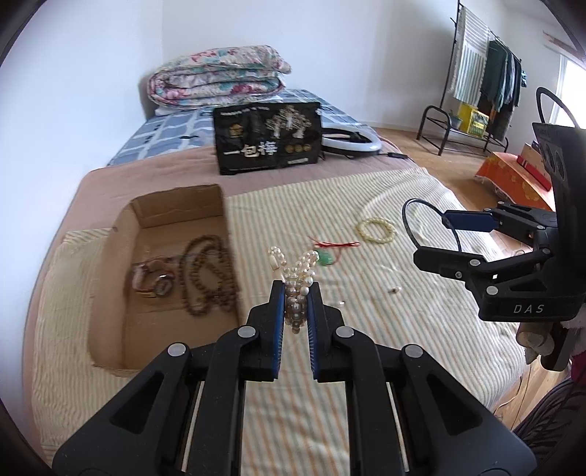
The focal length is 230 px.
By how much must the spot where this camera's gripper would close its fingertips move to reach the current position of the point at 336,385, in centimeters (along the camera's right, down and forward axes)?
(4.5, 12.7, 6.3)

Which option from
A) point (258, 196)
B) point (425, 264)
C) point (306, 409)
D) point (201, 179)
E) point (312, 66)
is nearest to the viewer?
point (425, 264)

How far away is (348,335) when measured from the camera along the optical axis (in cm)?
7.3

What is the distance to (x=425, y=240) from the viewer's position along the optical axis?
35.2 centimetres

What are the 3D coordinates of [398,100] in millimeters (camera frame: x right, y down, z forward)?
(969, -1215, 1683)

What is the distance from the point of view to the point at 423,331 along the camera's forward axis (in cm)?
23.6

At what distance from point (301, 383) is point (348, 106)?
1.953 meters

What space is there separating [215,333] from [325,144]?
48.9 cm

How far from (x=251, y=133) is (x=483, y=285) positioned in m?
0.455

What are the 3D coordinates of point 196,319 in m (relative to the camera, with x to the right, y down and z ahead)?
(-0.113, 0.102, 0.230)

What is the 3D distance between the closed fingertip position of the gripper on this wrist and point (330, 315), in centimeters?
4.5

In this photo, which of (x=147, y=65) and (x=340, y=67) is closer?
(x=147, y=65)

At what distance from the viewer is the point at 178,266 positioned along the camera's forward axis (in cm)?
27.8

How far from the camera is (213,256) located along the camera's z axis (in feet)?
0.975

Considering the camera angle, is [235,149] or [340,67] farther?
[340,67]

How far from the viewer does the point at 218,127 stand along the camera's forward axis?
1.315ft

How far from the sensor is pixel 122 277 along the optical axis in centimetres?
23.9

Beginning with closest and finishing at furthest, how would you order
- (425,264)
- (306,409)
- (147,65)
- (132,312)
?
(425,264), (306,409), (132,312), (147,65)

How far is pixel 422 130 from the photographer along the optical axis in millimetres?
1864

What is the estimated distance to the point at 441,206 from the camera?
430 millimetres

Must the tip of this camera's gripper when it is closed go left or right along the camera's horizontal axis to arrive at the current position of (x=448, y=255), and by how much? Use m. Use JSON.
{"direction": "right", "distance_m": 0.103}

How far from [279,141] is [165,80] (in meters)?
0.872

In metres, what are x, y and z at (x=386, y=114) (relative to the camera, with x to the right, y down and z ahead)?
(0.856, -1.083, 1.776)

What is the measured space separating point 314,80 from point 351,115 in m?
0.463

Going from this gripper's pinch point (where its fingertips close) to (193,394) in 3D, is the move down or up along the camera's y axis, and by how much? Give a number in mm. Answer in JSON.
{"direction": "down", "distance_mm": 20}

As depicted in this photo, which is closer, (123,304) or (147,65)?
(123,304)

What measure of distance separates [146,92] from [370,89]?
1682 millimetres
